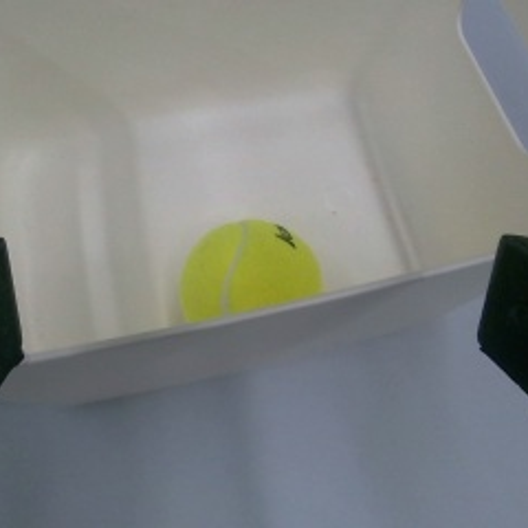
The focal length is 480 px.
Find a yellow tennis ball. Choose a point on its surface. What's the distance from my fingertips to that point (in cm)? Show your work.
Where the fingertips would meet: at (252, 291), depth ≈ 11.2 cm
Yellow tennis ball: at (251, 271), depth ≈ 25.4 cm
Ahead = object depth − fingertip depth = 25.4 − 11.2 = 14.2 cm
Right of the fingertips ≈ 1.1 cm
Down from the fingertips ≈ -0.2 cm
Distance = √(ahead² + right² + down²) = √(14.2² + 1.1² + (-0.2)²) = 14.2 cm
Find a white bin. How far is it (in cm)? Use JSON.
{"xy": [80, 133], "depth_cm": 28.8}
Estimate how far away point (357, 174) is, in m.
0.292
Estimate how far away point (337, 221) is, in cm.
28.1
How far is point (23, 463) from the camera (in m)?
0.235
